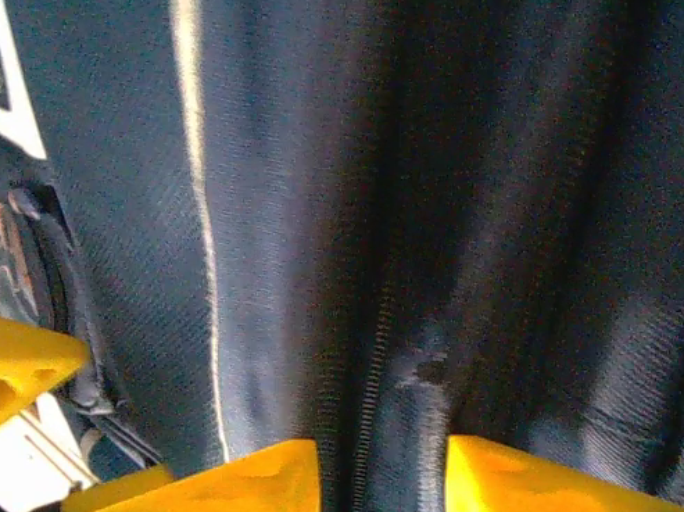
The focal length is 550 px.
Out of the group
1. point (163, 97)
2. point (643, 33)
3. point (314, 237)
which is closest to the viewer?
point (643, 33)

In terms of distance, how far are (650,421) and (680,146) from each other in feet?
0.14

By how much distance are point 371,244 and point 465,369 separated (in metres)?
0.03

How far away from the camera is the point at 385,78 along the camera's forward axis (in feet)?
0.26

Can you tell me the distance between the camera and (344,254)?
0.09 m

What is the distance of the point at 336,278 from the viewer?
0.300 ft

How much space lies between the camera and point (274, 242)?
9.6 centimetres

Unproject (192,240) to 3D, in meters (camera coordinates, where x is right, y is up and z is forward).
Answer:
(-0.036, 0.004, 0.134)

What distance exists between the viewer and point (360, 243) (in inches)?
3.52

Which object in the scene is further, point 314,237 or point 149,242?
point 149,242

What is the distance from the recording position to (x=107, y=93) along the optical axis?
0.453 ft

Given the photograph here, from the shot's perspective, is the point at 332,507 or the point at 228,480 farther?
the point at 332,507

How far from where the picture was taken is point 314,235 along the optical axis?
9.0cm

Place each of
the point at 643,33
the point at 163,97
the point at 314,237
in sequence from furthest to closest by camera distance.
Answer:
the point at 163,97 > the point at 314,237 > the point at 643,33

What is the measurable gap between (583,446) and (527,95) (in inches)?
2.29

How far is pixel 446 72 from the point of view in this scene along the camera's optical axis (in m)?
0.08

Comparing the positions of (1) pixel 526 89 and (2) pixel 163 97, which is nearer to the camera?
(1) pixel 526 89

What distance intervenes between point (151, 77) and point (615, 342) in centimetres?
10.8

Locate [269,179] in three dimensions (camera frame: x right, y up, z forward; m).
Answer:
(-0.012, 0.013, 0.092)

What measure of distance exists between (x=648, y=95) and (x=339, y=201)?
46 millimetres

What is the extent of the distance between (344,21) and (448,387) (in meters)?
0.06

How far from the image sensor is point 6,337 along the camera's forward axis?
0.18m

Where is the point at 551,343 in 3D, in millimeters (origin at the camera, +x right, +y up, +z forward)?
(35, -15, 91)
